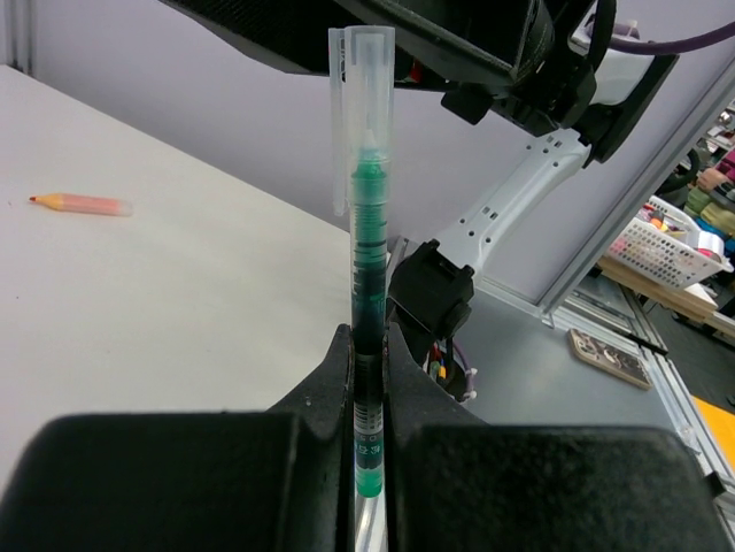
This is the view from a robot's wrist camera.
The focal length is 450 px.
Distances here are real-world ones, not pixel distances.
**Question:** Between the spot at <711, 363> and the spot at <188, 154>, what's the distance?
**Answer:** Approx. 3568 mm.

**Question:** How much farther off is the spot at <226, 63> than the spot at <193, 273>?
**Answer:** Approx. 188 mm.

**Question:** I want the one farther from the camera, the spot at <462, 351> or the spot at <188, 154>.
**Answer:** The spot at <188, 154>.

**Question:** Tell me which of the spot at <711, 363> and the spot at <131, 248> is more distant from the lens.
**Answer:** The spot at <711, 363>.

**Question:** What is the distance between the spot at <131, 248> and the spot at <304, 173>, measured point to point?
**Answer:** Approx. 346 mm.

**Question:** How far is the spot at <304, 173> from me, looking through this camera?
**Answer:** Approx. 785 mm.

